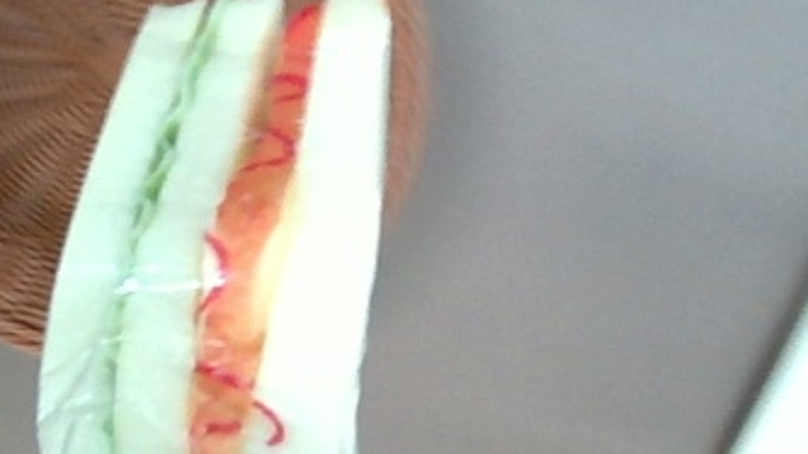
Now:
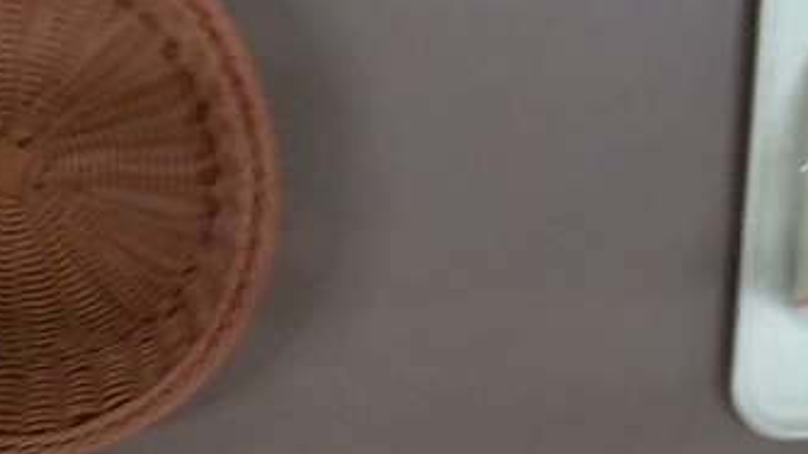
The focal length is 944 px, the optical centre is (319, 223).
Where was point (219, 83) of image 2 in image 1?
hidden
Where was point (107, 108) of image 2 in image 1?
hidden
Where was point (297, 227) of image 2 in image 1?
hidden
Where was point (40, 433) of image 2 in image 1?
hidden
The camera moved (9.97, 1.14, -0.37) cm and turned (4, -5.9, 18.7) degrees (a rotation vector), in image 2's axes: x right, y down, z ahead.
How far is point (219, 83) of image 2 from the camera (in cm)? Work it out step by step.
In image 1: hidden, so can't triangulate
Depth ≈ 43.9 cm
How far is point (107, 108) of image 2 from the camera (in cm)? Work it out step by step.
In image 1: hidden, so can't triangulate
Depth ≈ 48.1 cm
